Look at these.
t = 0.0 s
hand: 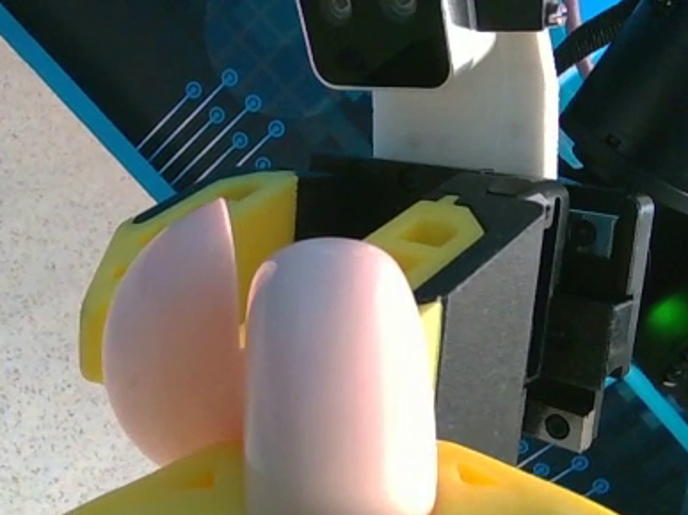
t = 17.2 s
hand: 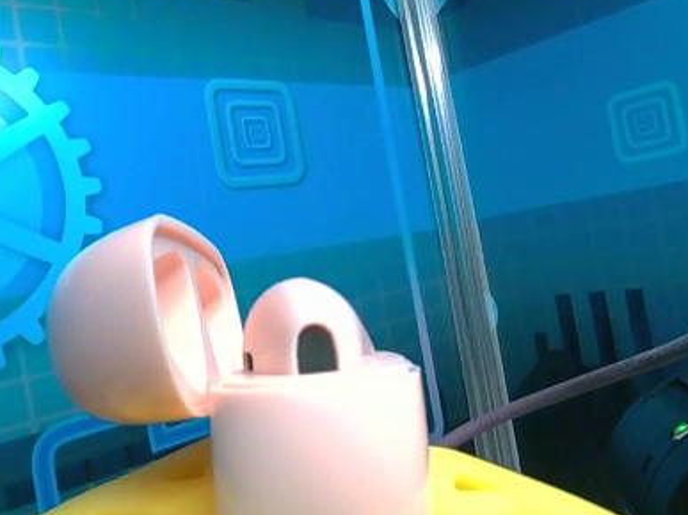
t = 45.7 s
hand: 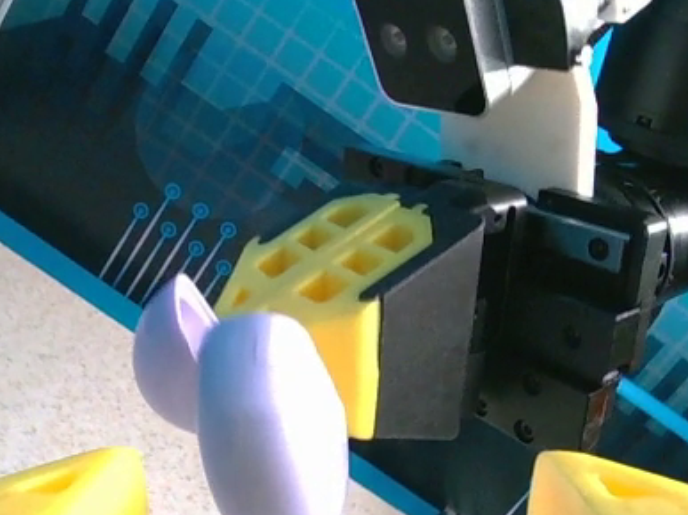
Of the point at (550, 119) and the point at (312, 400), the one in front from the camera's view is the point at (312, 400).
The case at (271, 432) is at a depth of 11.6 centimeters.
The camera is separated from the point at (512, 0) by 16.5 centimeters.
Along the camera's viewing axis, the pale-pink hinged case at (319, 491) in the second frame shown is 6.4 centimeters out.
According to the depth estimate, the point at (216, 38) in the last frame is 69.8 centimeters from the camera.
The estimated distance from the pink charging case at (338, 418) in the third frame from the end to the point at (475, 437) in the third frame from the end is 6.3 centimeters.
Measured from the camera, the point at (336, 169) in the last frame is 72.2 centimeters away.
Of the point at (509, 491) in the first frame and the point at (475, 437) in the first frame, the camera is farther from the point at (475, 437) in the first frame.
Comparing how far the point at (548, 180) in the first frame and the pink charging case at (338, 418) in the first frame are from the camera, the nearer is the pink charging case at (338, 418) in the first frame.
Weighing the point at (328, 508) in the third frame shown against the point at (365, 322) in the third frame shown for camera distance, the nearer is the point at (328, 508) in the third frame shown.
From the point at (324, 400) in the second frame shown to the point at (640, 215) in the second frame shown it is 75.6 centimeters.
